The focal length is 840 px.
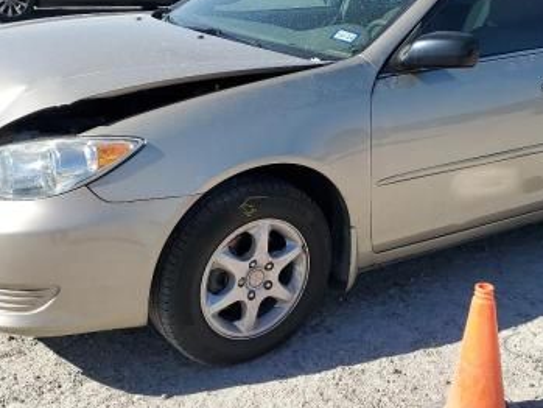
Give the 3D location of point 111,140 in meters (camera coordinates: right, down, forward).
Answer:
(-0.52, -0.21, 2.81)

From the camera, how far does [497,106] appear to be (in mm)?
3583

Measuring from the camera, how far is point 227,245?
307 centimetres

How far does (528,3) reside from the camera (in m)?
3.84

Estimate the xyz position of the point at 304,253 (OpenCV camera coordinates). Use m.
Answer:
(0.13, 0.19, 3.25)

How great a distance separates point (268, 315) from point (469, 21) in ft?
5.07

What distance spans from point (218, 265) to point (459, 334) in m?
1.13

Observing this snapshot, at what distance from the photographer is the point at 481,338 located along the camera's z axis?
9.11 feet

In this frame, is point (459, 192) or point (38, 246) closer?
point (38, 246)

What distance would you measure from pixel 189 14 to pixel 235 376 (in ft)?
6.18

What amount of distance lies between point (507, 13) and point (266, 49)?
1152 mm

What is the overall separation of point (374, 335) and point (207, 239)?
94cm

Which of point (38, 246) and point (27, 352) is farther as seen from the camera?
point (27, 352)

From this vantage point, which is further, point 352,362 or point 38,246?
point 352,362

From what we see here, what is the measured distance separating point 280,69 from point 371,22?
55 centimetres

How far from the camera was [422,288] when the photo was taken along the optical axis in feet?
12.9

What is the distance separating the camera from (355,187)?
128 inches

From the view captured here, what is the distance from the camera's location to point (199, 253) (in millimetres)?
2959

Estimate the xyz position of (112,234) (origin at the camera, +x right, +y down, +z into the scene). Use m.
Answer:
(-0.51, 0.10, 2.80)

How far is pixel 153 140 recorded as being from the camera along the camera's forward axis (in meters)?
2.84

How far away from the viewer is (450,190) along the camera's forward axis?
11.7 feet
